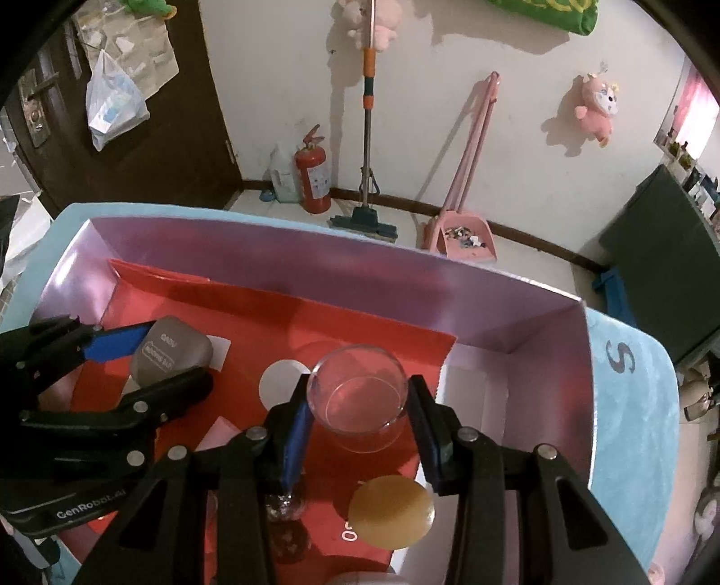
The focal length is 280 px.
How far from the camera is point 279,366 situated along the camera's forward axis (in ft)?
0.473

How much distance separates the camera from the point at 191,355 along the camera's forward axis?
0.413ft

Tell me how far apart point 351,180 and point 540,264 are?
0.963 metres

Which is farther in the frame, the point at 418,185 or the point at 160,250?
the point at 418,185

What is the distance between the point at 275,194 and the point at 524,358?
135.1cm

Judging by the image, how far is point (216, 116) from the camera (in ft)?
2.820

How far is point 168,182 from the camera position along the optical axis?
0.777 meters

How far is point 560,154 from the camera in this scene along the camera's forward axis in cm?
69.1

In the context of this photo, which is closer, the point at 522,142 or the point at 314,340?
the point at 314,340

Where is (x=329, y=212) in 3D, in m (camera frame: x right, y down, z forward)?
(-0.144, -0.458, 1.201)

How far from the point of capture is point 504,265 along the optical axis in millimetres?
1084

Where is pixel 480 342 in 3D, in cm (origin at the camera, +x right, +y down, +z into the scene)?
(6.7, 1.7, 14.3)

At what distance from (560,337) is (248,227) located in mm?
145

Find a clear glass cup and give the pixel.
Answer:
(357, 396)

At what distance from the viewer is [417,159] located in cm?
94.4

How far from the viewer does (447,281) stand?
0.353 ft

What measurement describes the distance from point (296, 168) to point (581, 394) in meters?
1.213

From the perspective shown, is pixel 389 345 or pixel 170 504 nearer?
pixel 170 504
